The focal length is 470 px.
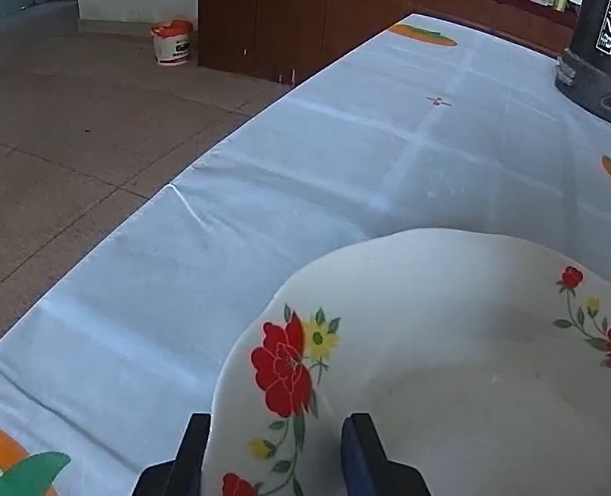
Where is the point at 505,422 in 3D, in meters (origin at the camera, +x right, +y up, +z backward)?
(0.067, -0.055, -0.135)

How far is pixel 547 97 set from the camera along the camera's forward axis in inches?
16.36

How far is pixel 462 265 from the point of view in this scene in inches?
6.18

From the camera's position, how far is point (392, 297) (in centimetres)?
14.9

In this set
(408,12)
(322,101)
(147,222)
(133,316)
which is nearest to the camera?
(133,316)

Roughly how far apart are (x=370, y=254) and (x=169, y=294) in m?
0.076

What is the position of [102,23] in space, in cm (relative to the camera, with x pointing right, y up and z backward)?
(-156.8, 185.6, -317.5)

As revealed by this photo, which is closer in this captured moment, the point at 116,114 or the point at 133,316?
the point at 133,316

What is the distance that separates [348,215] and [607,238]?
15.8cm

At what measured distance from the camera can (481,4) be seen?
1.773 metres

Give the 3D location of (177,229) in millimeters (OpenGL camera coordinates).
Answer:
(-55, 9, -198)

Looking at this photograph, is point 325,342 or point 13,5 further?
point 13,5

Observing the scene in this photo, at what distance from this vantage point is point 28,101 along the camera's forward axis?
7.334 ft

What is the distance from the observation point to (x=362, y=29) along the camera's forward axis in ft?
6.869

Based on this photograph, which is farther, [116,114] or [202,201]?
[116,114]

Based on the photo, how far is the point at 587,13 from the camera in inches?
15.03

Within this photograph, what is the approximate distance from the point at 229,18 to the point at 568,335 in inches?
102.67

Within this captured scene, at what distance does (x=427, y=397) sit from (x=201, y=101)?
90.97 inches

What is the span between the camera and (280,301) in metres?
0.131

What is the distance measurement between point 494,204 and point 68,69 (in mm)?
3111

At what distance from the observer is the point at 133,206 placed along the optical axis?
1.551m

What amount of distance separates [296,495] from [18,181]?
1.962m

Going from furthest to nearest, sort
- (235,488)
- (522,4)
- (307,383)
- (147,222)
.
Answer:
(522,4), (147,222), (307,383), (235,488)
